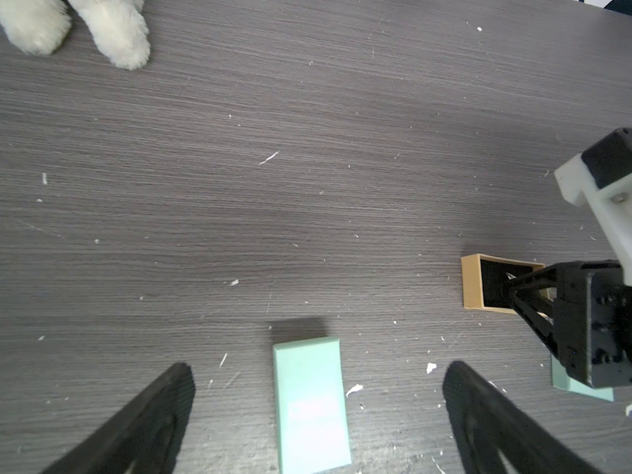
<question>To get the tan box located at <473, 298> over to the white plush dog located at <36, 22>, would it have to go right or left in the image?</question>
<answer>Left</answer>
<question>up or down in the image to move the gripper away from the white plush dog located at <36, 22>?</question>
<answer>Down</answer>
